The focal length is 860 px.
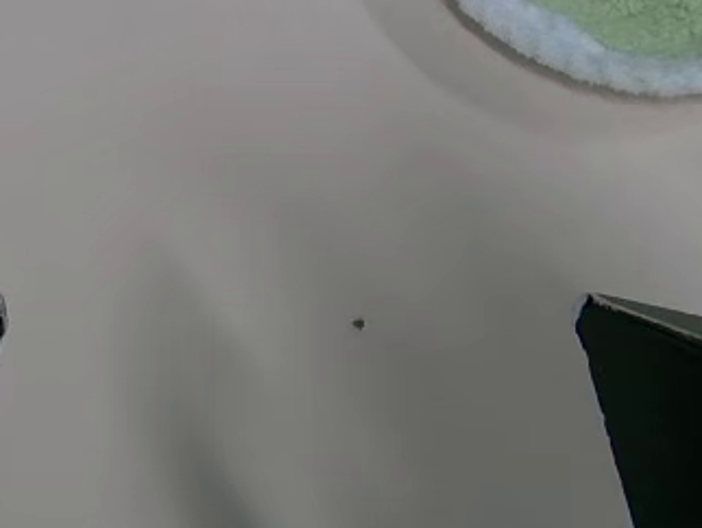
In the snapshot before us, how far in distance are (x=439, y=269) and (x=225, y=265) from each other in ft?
0.160

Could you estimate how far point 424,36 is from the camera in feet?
0.687

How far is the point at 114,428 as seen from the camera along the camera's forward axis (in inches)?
7.42

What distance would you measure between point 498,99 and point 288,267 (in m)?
0.059

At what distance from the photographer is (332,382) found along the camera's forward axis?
0.596 feet

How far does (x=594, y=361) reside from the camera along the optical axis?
107 mm

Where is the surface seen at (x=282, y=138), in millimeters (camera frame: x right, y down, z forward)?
(-17, -30, 207)

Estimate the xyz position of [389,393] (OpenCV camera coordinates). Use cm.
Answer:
(0.7, 2.6, 17.8)

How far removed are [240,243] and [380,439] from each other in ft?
0.185

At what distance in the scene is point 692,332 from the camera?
89 millimetres

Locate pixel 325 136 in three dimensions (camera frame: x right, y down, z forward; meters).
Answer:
(-0.006, -0.030, 0.205)

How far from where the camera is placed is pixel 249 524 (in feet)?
0.572

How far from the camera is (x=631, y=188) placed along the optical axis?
0.184 m

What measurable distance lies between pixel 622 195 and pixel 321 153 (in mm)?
65

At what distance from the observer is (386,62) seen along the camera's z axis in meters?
0.209

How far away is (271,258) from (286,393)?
0.104ft

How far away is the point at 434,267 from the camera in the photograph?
186 millimetres

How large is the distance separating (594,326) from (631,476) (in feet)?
0.062
